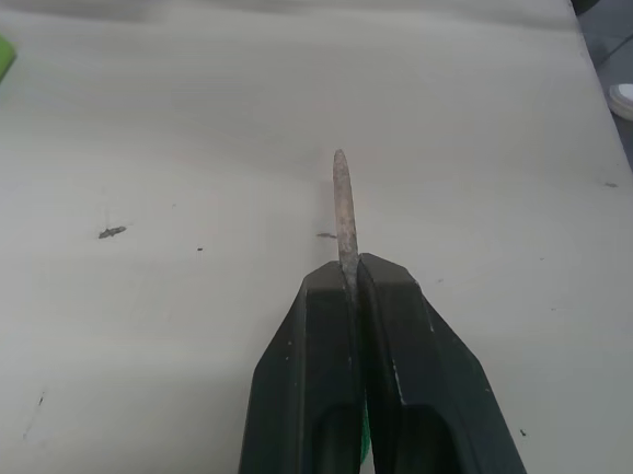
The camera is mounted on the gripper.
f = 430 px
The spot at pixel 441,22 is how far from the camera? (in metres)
around 0.170 m
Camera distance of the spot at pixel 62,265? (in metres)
around 0.108 m
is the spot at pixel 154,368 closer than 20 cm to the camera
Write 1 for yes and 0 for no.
1
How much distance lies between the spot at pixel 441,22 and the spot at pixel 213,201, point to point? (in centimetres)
around 12.0 cm
